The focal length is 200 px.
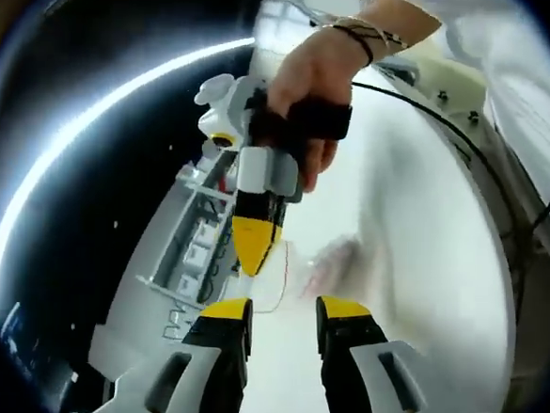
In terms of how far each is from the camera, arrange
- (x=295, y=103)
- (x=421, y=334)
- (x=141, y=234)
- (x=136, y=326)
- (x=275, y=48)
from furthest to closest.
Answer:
(x=275, y=48), (x=141, y=234), (x=136, y=326), (x=295, y=103), (x=421, y=334)

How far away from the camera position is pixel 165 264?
7.121 ft

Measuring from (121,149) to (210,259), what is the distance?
2.056m

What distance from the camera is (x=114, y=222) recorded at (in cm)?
227.6

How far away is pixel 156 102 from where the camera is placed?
2.491 metres

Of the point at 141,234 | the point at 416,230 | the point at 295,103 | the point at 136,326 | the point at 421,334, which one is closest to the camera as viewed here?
the point at 421,334

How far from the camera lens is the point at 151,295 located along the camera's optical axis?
2.352 metres

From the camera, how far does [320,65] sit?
0.449ft

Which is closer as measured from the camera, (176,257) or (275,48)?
(176,257)

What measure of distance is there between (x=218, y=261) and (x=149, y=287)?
1206 mm

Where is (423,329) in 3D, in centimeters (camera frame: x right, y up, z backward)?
(8.1, -6.7, -7.0)

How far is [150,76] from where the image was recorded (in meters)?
1.878

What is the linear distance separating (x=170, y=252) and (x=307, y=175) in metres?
2.595

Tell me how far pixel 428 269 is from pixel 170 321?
312.0 centimetres

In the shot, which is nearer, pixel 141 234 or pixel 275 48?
pixel 141 234

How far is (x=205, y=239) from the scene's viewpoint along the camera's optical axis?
2.293m

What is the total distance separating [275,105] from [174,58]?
11.149 feet

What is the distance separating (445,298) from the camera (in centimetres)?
6.7

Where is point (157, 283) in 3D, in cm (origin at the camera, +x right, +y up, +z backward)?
(-146.3, -93.1, -202.3)

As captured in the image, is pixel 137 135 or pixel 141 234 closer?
pixel 137 135

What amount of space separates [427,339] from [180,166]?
4.114m

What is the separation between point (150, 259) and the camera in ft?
8.658

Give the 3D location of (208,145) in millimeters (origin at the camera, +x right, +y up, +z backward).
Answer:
(-1465, 1339, -4066)
